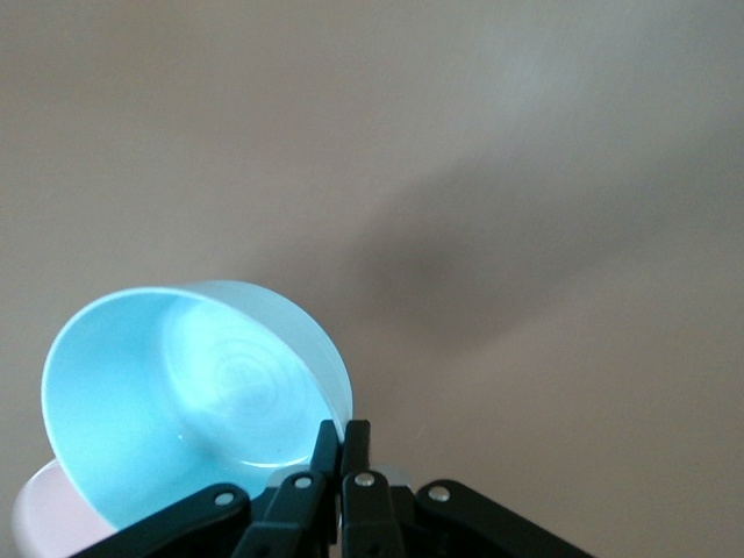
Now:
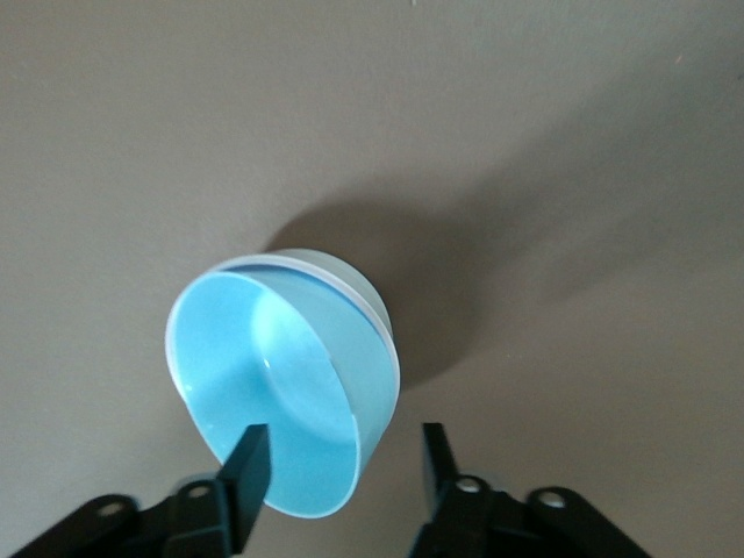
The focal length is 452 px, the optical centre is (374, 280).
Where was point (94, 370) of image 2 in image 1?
out of view
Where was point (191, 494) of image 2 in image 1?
on the gripper
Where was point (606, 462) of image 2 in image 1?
out of view
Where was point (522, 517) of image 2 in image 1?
on the gripper
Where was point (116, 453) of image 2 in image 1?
out of view
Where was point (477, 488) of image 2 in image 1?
on the gripper
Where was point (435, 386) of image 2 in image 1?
hidden
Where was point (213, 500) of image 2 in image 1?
on the gripper
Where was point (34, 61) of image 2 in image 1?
out of view
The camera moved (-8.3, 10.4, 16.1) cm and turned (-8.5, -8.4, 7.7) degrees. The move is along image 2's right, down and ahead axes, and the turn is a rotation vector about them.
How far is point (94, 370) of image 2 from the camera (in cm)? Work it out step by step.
Match in image 1: out of view, so can't triangulate
Depth ≈ 29.7 cm
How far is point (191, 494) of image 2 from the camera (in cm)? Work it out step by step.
Match in image 1: it moves with the camera, so can't triangulate
Depth ≈ 11.2 cm
